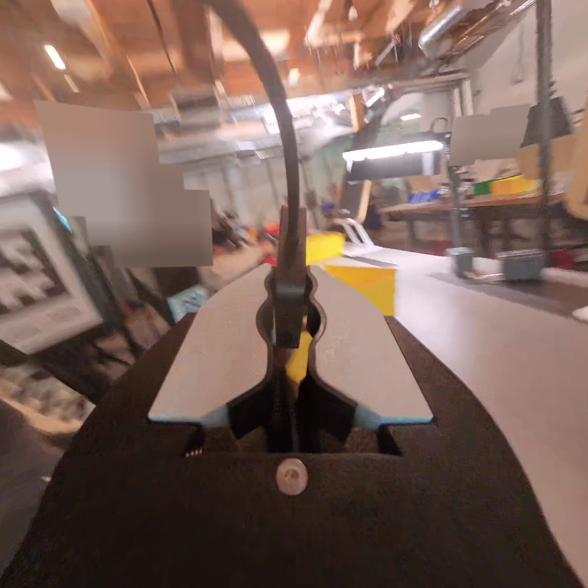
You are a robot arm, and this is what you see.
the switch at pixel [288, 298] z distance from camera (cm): 11.5
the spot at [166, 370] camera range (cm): 7.4
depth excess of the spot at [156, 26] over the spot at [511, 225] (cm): 108.4
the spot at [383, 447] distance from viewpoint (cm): 6.3
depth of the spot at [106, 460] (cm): 5.6
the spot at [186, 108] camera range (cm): 399.1
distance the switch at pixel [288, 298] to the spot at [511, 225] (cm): 275.7
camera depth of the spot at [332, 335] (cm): 8.7
